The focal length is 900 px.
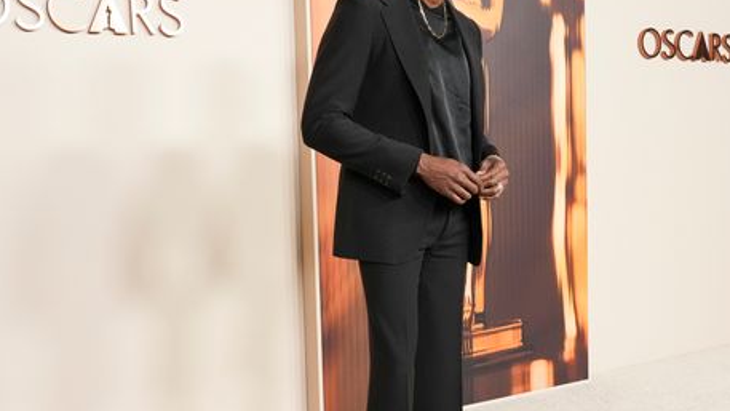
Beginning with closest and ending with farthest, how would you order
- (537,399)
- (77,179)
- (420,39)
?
(420,39)
(77,179)
(537,399)

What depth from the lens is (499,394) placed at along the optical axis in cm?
379

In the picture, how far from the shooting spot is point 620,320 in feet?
14.1

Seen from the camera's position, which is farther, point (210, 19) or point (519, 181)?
point (519, 181)

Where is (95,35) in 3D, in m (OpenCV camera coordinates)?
(-0.87, -0.55, 2.89)

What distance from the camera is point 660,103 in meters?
4.43

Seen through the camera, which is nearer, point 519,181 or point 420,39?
point 420,39

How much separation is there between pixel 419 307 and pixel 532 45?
1933mm

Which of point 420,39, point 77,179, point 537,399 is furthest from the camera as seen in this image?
point 537,399

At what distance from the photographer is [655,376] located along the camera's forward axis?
4.11 meters

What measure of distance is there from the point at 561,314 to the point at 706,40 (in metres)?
1.68

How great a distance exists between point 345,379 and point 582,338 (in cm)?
127

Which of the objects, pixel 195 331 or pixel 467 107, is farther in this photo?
pixel 195 331

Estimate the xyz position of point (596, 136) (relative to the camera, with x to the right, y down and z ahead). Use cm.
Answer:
(106, -32, 418)

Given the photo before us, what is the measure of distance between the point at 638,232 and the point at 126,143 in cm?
254

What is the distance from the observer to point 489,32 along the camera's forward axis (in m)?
3.73

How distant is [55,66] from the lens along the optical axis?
9.26ft

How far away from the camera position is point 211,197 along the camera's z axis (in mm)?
3117

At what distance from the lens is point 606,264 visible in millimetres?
4225

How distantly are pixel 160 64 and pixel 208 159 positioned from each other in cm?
36

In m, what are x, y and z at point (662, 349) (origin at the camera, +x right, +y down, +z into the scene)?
(1.46, 0.71, 4.46)

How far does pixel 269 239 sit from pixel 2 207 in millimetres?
931

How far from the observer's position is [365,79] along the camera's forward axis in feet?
7.14
